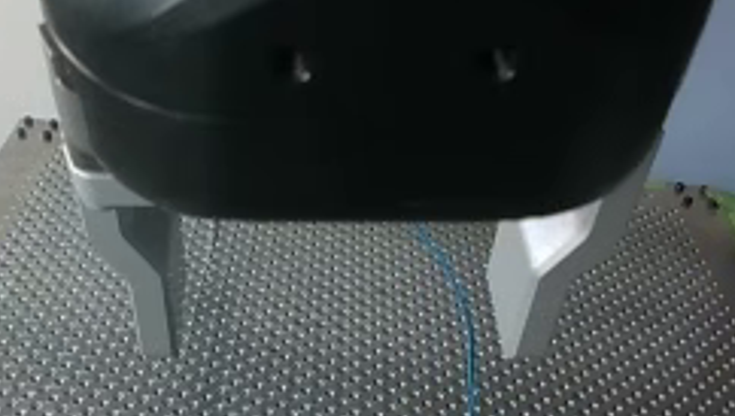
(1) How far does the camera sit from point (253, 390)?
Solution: Close to 74.3 cm.
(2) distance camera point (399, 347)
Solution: About 81.4 cm.
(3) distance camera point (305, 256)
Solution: Estimated at 91.6 cm.
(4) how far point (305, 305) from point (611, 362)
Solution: 27.7 cm or so.
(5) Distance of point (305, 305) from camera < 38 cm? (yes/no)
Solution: No.
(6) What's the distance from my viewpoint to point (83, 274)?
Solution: It's roughly 84.2 cm from the lens.
